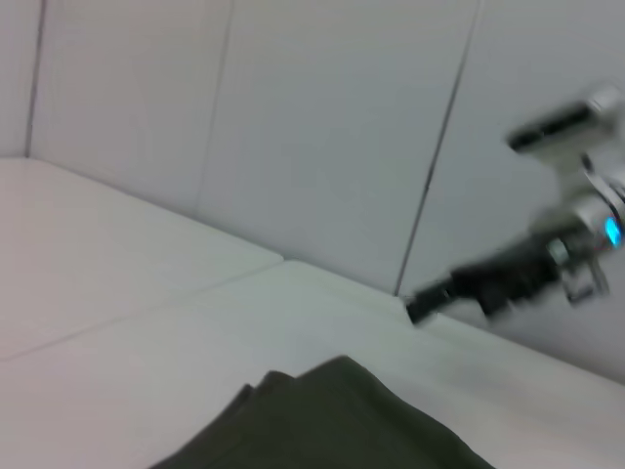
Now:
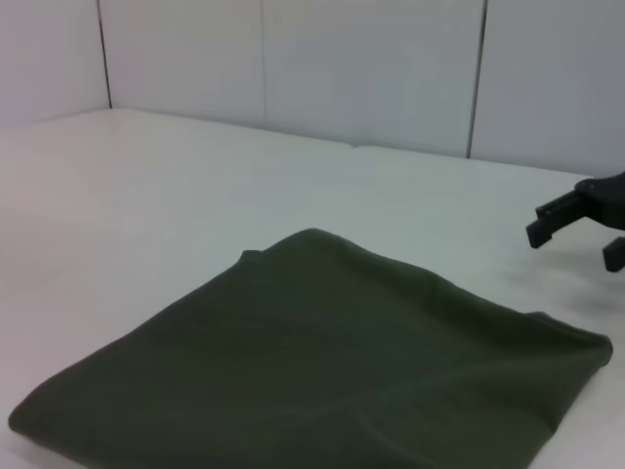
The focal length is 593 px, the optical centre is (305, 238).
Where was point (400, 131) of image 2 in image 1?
[333, 253]
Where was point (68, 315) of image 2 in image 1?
out of view
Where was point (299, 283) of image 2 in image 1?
[223, 444]
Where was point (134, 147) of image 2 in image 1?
[47, 213]
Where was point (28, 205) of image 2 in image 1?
out of view
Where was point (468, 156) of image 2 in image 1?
[395, 294]
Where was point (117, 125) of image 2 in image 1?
[31, 180]
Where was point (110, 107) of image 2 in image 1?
[26, 157]
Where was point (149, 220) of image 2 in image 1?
[55, 321]
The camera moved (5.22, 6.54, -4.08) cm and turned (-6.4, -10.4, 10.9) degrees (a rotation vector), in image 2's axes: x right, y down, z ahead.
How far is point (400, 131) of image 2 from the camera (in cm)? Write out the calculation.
In image 1: (333, 253)
Lens distortion: small
Corrected for the turn = (333, 253) rotated by (6.4, 10.4, -10.9) degrees = (439, 170)
Disparity in x = 439 - 400 = 39 px
Pixels from centre = 439 - 305 = 134 px
Depth = (focal length * move right - pixels from centre * move ahead) / disparity = (593 * 5.22 - 134 * (-4.08)) / 39 = (3095.46 - (-546.72)) / 39 = 3642.18 / 39 = 93.4 cm
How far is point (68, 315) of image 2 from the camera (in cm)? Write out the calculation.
In image 1: out of view, so can't triangulate
Depth: about 45.6 cm
